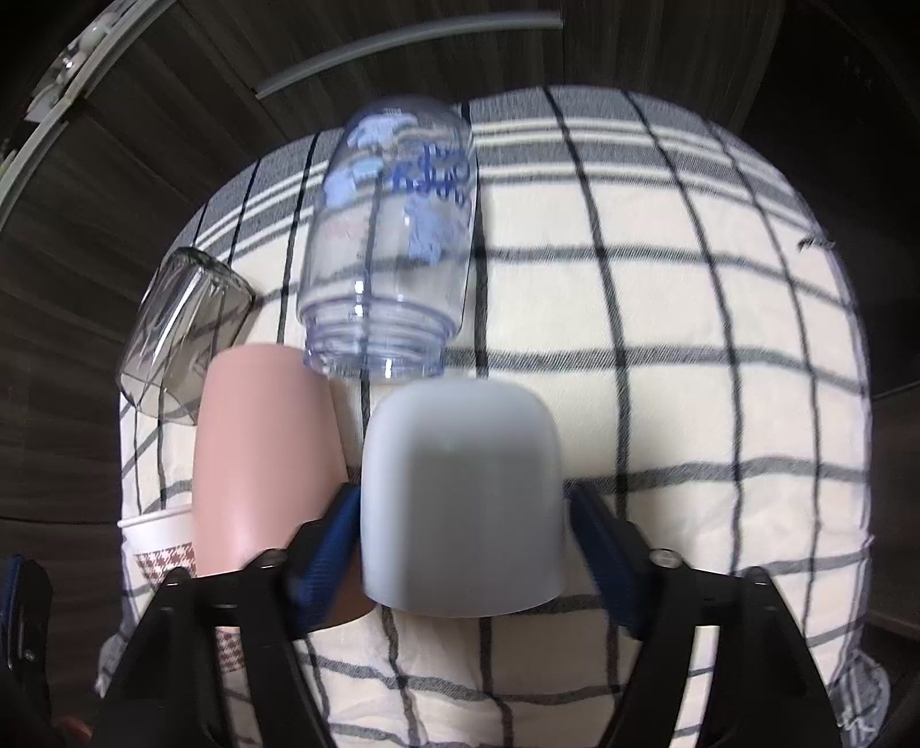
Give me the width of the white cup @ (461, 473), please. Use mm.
57 mm

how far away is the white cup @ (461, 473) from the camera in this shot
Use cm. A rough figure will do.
9 cm

